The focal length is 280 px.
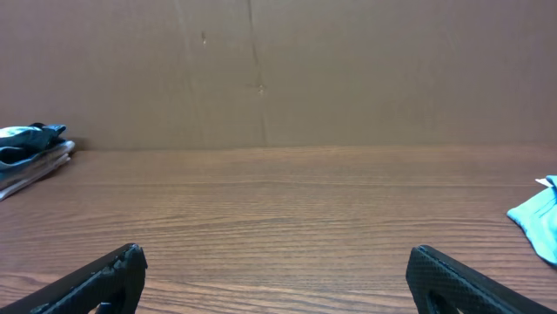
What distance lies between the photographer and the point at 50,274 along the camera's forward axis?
13.61 inches

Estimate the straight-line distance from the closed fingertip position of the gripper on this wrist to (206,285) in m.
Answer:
0.26

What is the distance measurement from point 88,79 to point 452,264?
2.493ft

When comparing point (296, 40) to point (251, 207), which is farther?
point (296, 40)

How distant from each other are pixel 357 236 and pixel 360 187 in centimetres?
12.4

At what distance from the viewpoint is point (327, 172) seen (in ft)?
1.71

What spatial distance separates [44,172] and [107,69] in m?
0.26

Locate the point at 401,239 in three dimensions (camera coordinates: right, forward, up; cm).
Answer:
(15.7, 35.1, -10.4)

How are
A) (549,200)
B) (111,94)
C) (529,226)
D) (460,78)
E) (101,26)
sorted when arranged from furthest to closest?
(111,94) → (101,26) → (460,78) → (549,200) → (529,226)

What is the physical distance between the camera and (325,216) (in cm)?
40.5

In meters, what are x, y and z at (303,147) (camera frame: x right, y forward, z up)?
(0.061, 0.629, 0.018)

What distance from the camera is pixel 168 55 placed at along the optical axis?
1.918ft

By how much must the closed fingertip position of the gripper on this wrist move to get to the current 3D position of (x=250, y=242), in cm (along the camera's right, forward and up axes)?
(-3.3, 27.4, -7.9)

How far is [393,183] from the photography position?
469 millimetres

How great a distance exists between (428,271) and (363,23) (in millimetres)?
523

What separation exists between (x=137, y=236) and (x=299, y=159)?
324mm

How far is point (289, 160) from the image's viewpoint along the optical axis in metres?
0.58

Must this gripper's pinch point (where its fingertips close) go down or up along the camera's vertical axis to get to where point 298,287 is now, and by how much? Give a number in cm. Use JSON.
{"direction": "down", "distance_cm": 10.6}

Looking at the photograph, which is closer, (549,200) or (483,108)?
(549,200)

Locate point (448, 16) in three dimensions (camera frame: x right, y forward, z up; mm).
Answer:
(303, 490, 245)

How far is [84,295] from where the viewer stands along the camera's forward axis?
2.61 inches

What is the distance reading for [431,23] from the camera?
19.61 inches

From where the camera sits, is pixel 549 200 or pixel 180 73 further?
pixel 180 73

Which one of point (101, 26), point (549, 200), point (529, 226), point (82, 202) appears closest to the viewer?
point (529, 226)

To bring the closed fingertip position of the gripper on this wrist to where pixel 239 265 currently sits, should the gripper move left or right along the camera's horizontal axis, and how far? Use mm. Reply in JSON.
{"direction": "left", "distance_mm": 43}

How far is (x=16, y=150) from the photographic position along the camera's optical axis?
21.08 inches

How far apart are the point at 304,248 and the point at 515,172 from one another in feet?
1.29
